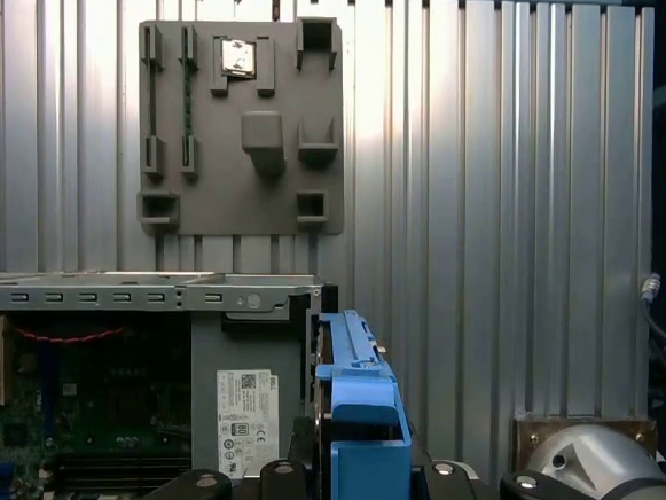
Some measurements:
Depth to the fixture plate @ (244, 130), please. (Unit: inches)
13.0 inches
Which lies at the greater depth: the surface at (234, 468) or the surface at (38, 184)?
the surface at (38, 184)
Find the distance between the surface at (381, 21) and the camera. (Unit: inches)
19.2 inches
In this picture, how far from the camera is the surface at (446, 440), in inches?
19.1 inches
What's the depth of the surface at (172, 60) in this frame, in inches?
18.0 inches
Would the surface at (664, 109) be more than 20 inches from the camera in this shot?
yes
